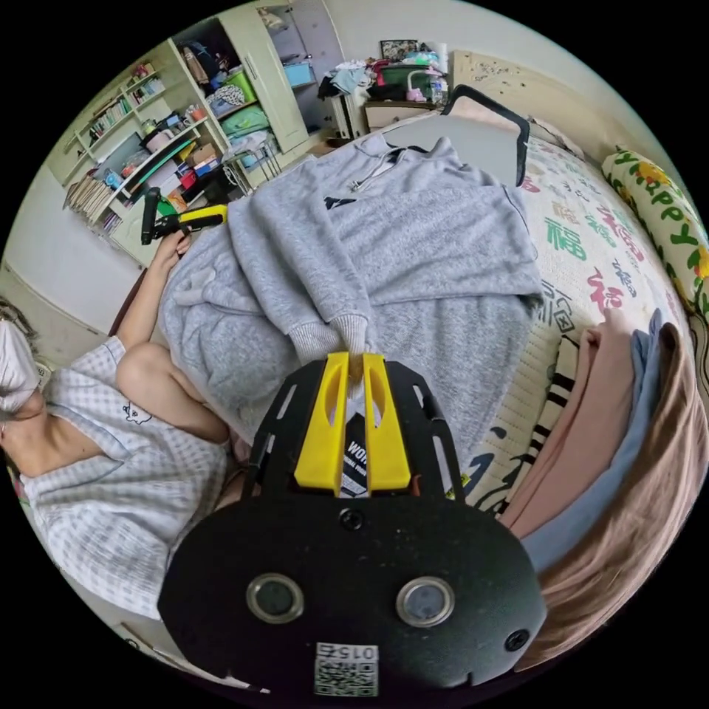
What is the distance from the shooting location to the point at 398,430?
0.247ft

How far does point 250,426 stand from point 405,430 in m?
0.222

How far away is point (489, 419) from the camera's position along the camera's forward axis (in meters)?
0.187

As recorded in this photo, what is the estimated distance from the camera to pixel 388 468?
2.47 inches

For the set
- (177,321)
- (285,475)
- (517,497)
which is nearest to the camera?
(285,475)

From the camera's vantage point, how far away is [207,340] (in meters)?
0.274

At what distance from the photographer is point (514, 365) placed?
19.7cm

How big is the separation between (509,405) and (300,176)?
2.195 ft

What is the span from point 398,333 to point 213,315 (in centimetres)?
29.8

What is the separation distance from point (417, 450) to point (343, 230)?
0.331 m

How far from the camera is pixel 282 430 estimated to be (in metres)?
0.075

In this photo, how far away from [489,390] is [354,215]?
0.331 metres

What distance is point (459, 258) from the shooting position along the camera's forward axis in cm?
24.4

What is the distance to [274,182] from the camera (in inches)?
16.81

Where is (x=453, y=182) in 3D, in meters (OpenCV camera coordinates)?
(0.201, -0.373, 0.313)

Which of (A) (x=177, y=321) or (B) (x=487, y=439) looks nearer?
(B) (x=487, y=439)

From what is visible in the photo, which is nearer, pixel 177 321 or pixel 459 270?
pixel 459 270

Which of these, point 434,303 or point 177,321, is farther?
point 177,321

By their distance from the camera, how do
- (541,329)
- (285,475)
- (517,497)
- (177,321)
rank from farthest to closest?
(177,321) → (541,329) → (517,497) → (285,475)

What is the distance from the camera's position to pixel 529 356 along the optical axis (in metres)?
0.214

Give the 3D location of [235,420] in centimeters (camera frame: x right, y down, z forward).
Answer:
(-15.7, 7.6, 23.9)

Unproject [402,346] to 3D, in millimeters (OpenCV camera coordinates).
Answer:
(51, -17, 228)

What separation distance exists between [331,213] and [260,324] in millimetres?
227
